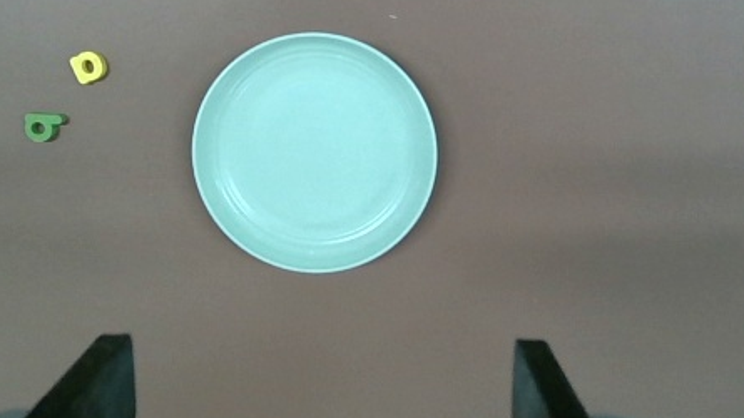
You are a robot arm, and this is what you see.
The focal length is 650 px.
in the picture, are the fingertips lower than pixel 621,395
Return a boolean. False.
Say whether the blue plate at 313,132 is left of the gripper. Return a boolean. True
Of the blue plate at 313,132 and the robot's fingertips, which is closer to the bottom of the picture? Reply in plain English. The robot's fingertips are nearer the bottom of the picture than the blue plate at 313,132.
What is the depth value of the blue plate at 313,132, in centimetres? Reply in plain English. From where the picture was taken, the blue plate at 313,132 is about 54.0 cm away.
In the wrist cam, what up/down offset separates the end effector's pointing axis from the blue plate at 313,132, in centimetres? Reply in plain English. The up/down move of the end effector in its own frame that lines it up with the blue plate at 313,132 is 0.4 cm up.
